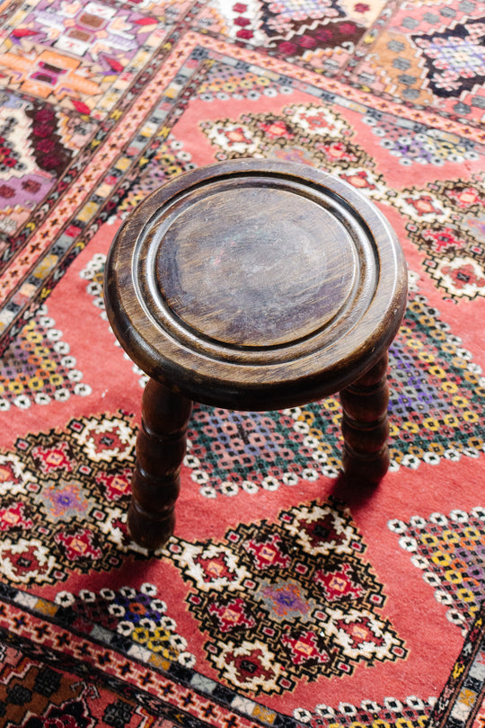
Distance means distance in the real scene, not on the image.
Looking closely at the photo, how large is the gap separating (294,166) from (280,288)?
0.75ft

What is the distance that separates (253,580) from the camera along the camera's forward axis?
1162mm

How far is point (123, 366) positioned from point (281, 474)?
1.19 ft

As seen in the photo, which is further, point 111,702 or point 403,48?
point 403,48

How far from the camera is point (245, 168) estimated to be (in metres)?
1.02

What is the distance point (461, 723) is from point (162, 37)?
68.8 inches

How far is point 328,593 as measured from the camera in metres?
1.15

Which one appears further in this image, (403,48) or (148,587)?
(403,48)

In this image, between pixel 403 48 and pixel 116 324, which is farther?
pixel 403 48

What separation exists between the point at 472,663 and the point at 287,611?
0.28 meters

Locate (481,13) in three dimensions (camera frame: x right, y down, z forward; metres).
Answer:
(0.68, -1.00, 2.10)

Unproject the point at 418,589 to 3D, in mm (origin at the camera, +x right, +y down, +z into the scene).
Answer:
(278, 356, 1163)

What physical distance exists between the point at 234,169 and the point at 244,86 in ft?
3.15

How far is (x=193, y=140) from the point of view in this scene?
1.74 meters

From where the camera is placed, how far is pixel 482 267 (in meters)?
1.55

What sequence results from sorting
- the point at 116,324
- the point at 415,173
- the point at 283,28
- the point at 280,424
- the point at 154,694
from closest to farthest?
1. the point at 116,324
2. the point at 154,694
3. the point at 280,424
4. the point at 415,173
5. the point at 283,28

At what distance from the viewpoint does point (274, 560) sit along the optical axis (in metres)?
1.18

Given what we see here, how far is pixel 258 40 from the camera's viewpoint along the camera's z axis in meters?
1.99

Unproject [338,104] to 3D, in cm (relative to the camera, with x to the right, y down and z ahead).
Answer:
(24, -65, 184)

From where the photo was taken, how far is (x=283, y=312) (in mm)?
860

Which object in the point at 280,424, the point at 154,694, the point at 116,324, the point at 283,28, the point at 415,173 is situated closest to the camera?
the point at 116,324

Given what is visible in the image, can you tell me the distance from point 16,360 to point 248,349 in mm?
691

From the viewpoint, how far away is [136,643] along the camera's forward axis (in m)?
1.09
